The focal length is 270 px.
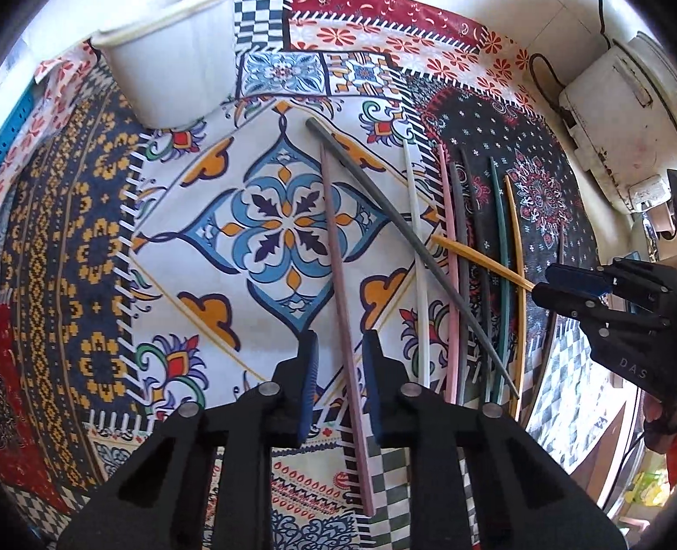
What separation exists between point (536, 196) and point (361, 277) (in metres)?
0.200

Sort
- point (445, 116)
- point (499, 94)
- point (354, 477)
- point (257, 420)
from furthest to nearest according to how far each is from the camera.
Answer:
point (499, 94) → point (445, 116) → point (354, 477) → point (257, 420)

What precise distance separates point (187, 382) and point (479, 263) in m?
0.187

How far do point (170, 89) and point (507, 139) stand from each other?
29.0 cm

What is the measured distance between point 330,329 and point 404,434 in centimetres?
7.8

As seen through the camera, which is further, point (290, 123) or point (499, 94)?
point (499, 94)

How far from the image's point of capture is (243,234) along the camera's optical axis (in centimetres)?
13.7

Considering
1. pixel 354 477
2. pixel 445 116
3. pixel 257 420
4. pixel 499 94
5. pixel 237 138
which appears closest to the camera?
pixel 257 420

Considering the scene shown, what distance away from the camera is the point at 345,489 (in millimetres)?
120

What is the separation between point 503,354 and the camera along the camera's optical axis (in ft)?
0.495

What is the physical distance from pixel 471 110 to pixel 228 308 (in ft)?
0.877

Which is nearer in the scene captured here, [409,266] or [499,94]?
[409,266]

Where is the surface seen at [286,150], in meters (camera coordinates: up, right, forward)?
(0.077, -0.032, 0.151)

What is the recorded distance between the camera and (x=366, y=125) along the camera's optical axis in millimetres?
167

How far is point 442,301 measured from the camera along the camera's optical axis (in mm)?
153

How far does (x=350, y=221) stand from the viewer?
0.495ft

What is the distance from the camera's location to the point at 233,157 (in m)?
0.143

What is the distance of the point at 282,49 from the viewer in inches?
6.66

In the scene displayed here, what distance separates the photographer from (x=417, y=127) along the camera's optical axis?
177 millimetres

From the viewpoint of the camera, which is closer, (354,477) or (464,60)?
(354,477)

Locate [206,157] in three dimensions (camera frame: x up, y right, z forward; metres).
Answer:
(0.072, -0.082, 0.139)

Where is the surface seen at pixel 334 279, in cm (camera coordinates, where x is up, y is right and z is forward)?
(-0.2, -0.2, 14.2)

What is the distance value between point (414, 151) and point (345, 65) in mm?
103
